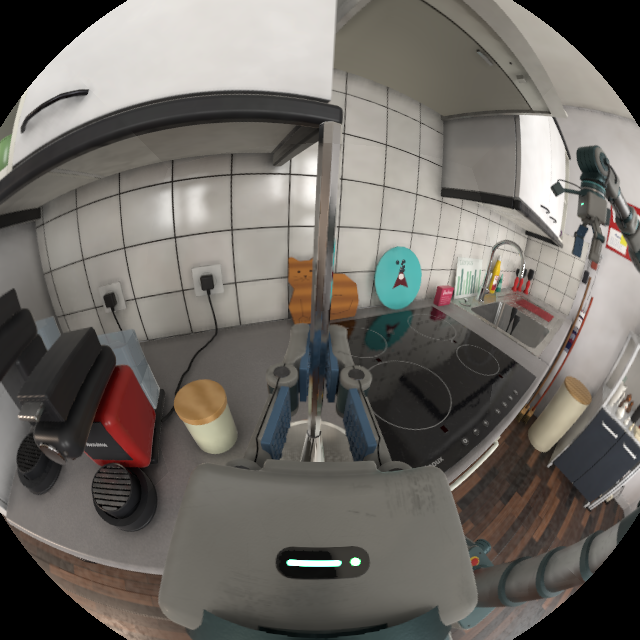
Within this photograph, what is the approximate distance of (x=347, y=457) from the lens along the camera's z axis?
23.9 cm

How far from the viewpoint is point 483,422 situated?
1.138 feet

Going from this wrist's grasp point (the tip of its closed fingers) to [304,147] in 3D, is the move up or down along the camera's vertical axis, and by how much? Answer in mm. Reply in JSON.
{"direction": "up", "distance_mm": 323}

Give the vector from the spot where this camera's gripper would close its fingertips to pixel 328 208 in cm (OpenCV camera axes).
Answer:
(0.5, -6.6, -5.0)

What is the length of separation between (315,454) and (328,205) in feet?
0.603

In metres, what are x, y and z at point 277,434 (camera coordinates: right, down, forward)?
(-0.016, 0.042, 0.075)

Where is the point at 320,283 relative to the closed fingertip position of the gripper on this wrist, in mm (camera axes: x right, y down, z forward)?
(1, -37, -33)

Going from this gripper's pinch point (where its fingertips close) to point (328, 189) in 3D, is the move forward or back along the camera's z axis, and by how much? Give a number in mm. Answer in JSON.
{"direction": "back", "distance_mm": 53}

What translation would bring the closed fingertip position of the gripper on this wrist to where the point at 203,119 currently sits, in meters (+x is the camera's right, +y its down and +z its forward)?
(-0.129, -0.243, 0.020)

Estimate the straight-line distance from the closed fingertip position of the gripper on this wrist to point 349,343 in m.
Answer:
0.476

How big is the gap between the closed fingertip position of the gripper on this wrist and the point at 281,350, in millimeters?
449

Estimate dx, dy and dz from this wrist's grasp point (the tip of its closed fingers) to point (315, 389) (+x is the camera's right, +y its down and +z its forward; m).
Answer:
(-0.002, 0.023, -0.001)

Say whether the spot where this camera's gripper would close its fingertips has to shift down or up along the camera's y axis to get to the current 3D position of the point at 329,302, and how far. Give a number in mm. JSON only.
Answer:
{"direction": "up", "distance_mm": 28}

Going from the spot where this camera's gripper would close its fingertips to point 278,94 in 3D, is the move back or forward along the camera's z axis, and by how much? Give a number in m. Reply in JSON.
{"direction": "forward", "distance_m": 0.039}

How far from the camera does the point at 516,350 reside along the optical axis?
589 mm

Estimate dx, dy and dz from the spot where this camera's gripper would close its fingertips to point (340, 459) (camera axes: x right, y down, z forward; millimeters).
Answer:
(28, 166, 125)

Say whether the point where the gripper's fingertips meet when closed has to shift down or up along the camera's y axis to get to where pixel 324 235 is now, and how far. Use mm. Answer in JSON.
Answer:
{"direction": "up", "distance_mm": 56}

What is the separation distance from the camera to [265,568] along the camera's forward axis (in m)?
0.024
